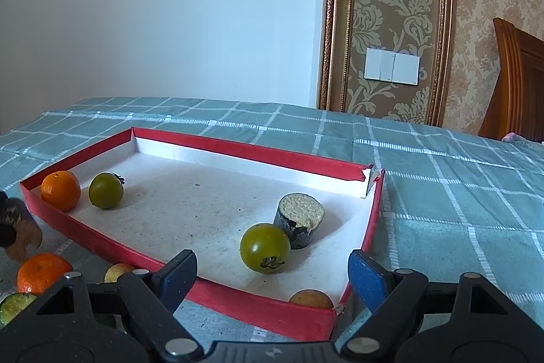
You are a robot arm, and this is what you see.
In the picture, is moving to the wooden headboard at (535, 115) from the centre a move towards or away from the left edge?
Away from
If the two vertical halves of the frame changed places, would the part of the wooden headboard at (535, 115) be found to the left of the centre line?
Yes
